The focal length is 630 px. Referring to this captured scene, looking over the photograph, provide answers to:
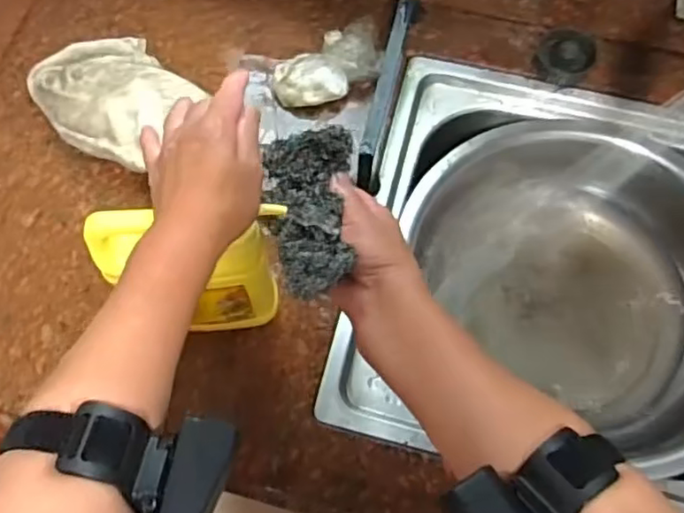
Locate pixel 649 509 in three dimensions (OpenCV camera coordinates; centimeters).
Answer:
(15.3, 12.6, 32.1)

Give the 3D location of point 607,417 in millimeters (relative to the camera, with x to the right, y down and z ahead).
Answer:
(281, 171, 679)

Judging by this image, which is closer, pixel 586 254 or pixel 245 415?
pixel 245 415

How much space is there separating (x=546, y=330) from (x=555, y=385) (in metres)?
0.062

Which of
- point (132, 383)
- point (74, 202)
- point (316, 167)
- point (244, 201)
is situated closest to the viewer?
point (132, 383)

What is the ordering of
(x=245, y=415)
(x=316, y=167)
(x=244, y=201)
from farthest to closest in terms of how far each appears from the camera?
(x=245, y=415)
(x=316, y=167)
(x=244, y=201)

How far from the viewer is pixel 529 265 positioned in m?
0.758

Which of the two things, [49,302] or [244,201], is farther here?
[49,302]

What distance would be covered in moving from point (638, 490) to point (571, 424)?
4.6 centimetres

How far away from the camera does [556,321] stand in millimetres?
723

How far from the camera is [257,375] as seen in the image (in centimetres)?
60.8

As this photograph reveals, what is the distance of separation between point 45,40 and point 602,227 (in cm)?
69.6

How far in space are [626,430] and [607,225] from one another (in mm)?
233

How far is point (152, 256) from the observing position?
373mm

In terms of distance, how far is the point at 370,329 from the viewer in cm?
43.1

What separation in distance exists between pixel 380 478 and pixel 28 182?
0.479 metres

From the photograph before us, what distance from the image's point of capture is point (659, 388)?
67.7 cm

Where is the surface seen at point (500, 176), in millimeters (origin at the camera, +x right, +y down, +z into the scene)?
(187, -95, 755)

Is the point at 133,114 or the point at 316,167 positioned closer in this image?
the point at 316,167

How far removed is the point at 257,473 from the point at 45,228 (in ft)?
1.099

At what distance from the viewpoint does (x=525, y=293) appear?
74.2cm

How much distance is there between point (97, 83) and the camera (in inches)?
25.76

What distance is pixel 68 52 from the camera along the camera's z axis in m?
0.708
